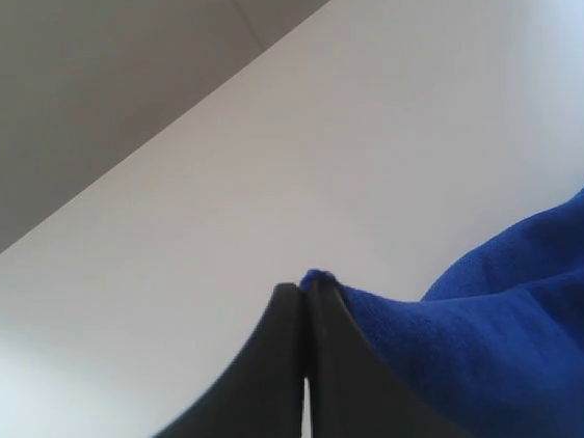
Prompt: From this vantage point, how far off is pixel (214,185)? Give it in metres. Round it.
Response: 0.53 m

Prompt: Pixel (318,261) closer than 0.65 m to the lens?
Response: yes

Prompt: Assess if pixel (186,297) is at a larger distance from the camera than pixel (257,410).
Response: yes

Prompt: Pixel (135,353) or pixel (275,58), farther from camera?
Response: pixel (275,58)

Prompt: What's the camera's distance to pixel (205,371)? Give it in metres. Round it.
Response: 0.40 m

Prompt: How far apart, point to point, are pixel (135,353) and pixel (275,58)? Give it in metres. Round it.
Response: 0.38 m

